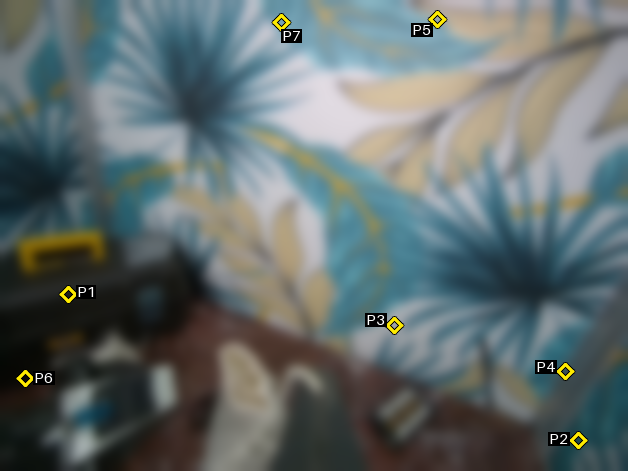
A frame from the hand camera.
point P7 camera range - 50.1 centimeters
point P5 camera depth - 43.2 centimeters
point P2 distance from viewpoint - 51.6 centimeters
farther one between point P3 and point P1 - point P3
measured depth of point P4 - 54.0 centimeters
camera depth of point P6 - 50.6 centimeters
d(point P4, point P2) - 11.6 centimeters
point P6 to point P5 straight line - 95.4 centimeters
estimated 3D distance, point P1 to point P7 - 62.2 centimeters
